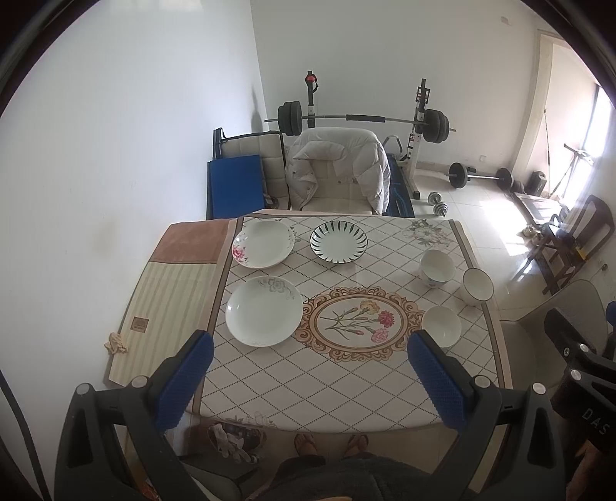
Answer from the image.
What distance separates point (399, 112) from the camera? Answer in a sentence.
It's roughly 1.88 m from the lens.
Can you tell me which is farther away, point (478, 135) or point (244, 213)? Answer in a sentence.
Point (478, 135) is deeper.
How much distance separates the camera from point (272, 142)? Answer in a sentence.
That's 1.19 m.
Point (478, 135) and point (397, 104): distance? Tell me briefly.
Straight line: 1.07 m.
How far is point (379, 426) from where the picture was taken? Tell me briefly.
Around 0.41 m.
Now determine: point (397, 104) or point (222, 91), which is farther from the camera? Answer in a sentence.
Point (397, 104) is further.
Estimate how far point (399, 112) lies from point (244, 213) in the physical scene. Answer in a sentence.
It's about 1.86 m.
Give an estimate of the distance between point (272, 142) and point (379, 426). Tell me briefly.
About 1.34 m.
